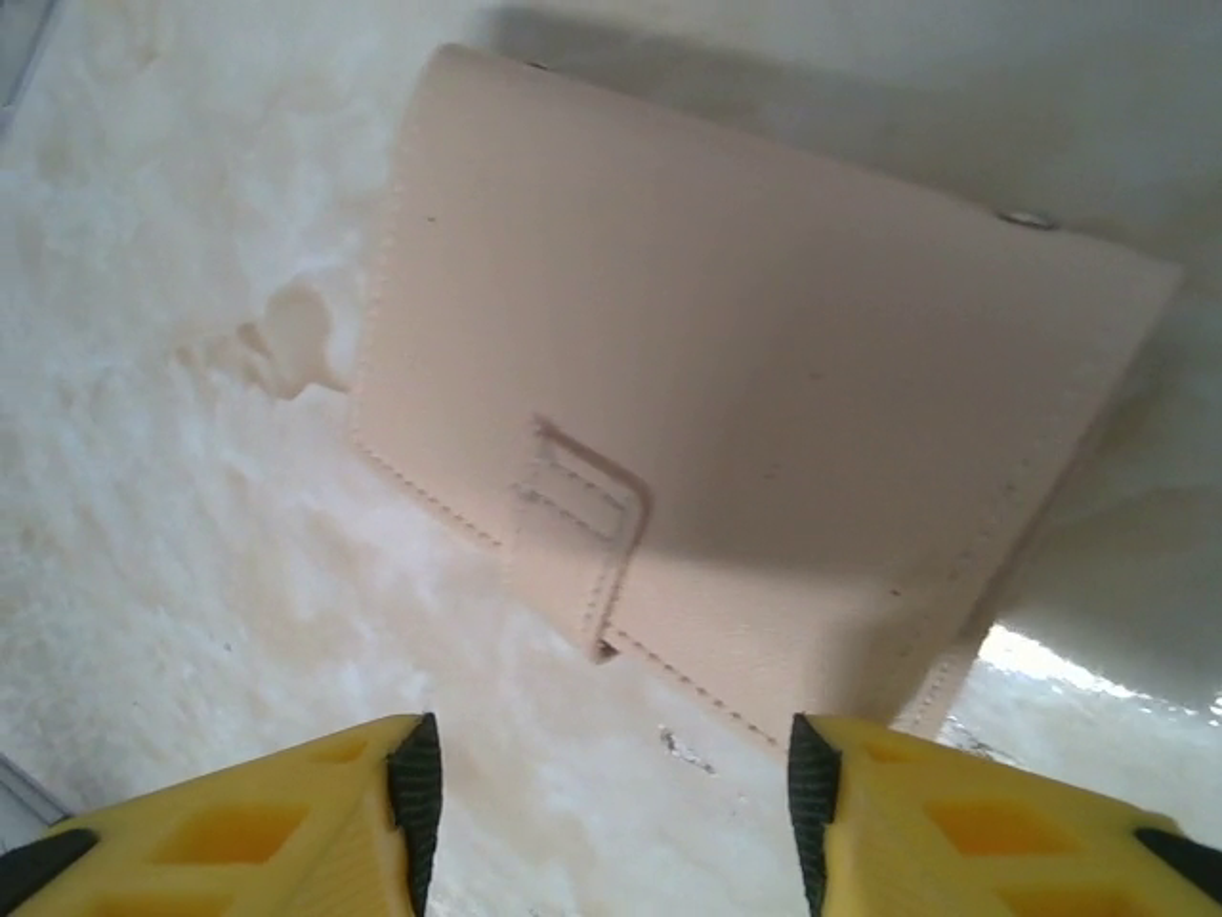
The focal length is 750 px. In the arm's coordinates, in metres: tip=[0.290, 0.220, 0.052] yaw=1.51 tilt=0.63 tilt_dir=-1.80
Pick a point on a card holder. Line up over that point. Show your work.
Card holder: at (764, 421)
Going straight down, the gripper lands at: (764, 604)
Error right in the image ≈ 0.002 m
Error up in the image ≈ 0.034 m
Image right, in the arm's axes = (cos(yaw), sin(yaw)) = (cos(1.51), sin(1.51)) = (0.061, 0.998)
Image up, in the arm's axes = (-sin(yaw), cos(yaw)) = (-0.998, 0.061)
Move = error right × image right + error up × image up = 0.002 × (0.061, 0.998) + 0.034 × (-0.998, 0.061) = (-0.034, 0.004) m
Goal = tip + move = (0.290, 0.220) + (-0.034, 0.004) = (0.256, 0.224) m
Length of the move = √((-0.034)² + 0.004²) = 0.034 m
Lined up before the move (within 0.02 m)? 0.034 ≥ 0.02, so no
